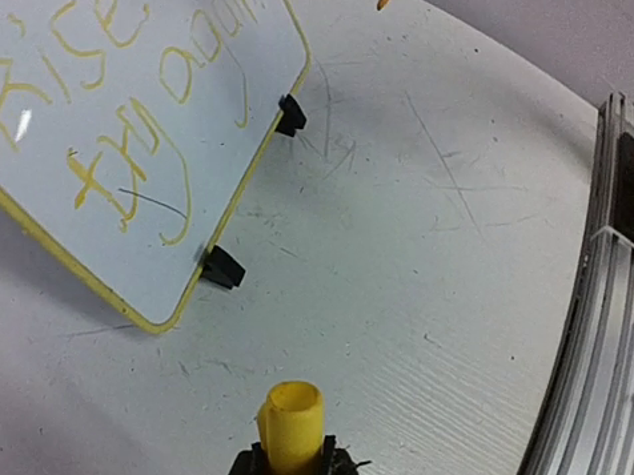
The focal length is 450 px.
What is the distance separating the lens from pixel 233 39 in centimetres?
30.6

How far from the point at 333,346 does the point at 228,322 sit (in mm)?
72

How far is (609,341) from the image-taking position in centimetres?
33.8

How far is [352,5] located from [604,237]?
415 mm

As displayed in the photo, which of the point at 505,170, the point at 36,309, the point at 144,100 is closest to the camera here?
the point at 144,100

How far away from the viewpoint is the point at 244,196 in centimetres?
34.8

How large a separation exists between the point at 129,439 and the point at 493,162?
0.41 metres

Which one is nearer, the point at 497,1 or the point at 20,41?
the point at 20,41

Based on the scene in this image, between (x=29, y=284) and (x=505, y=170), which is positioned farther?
(x=505, y=170)

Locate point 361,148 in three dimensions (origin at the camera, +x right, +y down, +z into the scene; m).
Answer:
(0.040, -0.080, 0.402)

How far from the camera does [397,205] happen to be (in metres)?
0.38

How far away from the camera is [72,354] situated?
25.5 centimetres

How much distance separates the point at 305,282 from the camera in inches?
12.64

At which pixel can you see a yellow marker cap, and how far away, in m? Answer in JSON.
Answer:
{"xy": [293, 450], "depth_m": 0.079}

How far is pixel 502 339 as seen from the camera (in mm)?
331

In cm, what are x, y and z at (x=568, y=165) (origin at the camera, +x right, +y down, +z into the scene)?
(29.3, -8.3, 47.0)

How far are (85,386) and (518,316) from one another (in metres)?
0.33

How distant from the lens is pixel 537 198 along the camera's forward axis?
425 millimetres
